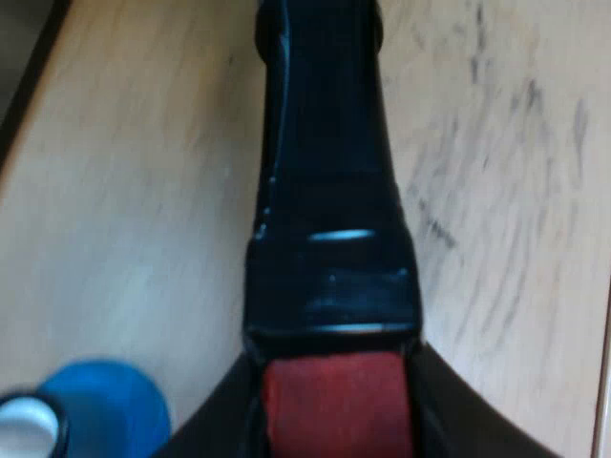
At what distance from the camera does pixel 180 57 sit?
25.4 centimetres

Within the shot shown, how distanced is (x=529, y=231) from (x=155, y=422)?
0.162 m

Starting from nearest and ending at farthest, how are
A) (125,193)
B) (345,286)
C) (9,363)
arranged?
(345,286) < (9,363) < (125,193)

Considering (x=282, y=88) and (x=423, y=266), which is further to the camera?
(x=423, y=266)

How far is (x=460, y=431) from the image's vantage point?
0.077 meters

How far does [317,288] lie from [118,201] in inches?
6.66

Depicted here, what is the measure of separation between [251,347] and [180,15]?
8.53 inches

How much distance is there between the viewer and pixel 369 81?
102 mm

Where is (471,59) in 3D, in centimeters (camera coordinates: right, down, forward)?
(7.1, -8.3, 26.2)

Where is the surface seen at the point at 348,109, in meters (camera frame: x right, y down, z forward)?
(0.006, -0.023, 0.100)

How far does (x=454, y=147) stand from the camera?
0.248 metres

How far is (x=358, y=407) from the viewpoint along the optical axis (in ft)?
0.270

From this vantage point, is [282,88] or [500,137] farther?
[500,137]

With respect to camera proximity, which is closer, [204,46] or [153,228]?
[153,228]

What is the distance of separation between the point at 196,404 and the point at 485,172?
0.149m

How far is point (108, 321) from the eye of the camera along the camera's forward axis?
0.718 feet

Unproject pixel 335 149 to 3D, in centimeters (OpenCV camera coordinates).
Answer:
(0.4, -1.6, 9.6)

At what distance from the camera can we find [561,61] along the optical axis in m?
0.264

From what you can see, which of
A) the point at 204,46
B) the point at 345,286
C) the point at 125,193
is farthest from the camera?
the point at 204,46

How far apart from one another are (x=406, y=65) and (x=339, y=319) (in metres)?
0.201

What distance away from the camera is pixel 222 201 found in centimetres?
23.5

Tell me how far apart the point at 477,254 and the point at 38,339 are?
17.2cm

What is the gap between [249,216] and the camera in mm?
234
